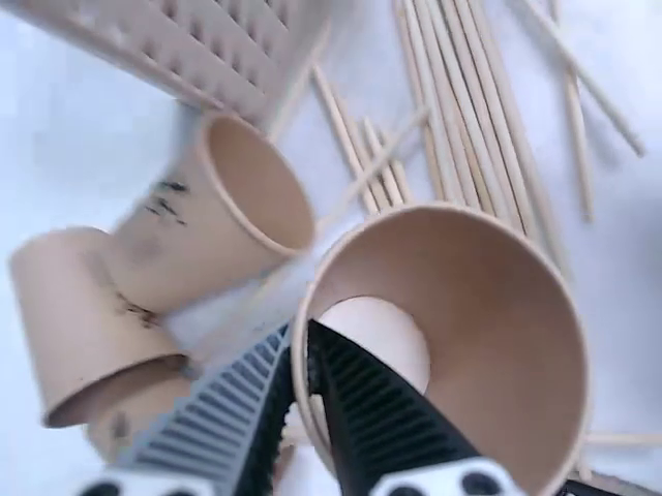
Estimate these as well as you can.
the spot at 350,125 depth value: 8.9 in
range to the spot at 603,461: 8.2 in
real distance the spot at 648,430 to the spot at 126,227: 9.7 in
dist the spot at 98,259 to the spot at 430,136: 6.7 in
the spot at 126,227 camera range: 8.4 in
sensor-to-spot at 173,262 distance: 8.0 in
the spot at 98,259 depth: 9.1 in
